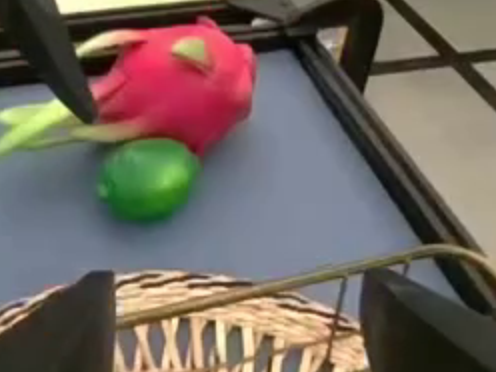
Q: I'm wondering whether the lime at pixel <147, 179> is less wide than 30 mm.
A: No
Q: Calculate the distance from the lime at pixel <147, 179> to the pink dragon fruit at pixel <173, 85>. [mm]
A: Around 65 mm
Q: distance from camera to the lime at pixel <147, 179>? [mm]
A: Around 401 mm
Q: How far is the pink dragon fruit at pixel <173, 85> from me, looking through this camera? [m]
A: Around 0.419 m
